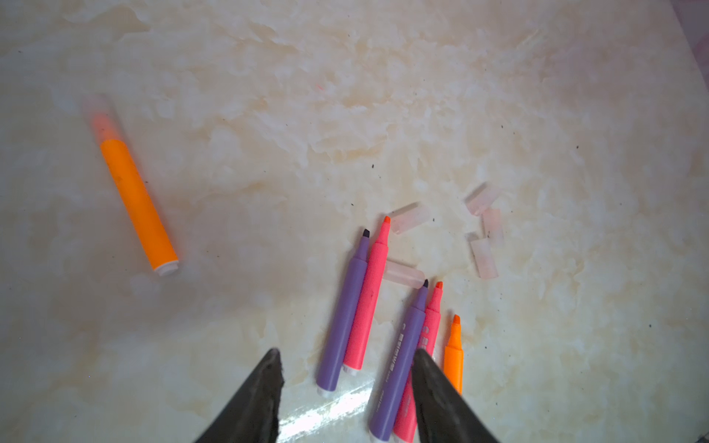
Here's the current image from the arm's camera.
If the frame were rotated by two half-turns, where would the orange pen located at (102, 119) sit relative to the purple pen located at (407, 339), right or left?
Left

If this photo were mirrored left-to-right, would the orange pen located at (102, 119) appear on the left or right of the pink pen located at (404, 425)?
Right

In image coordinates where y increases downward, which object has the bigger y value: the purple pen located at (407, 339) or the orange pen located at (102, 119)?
The purple pen

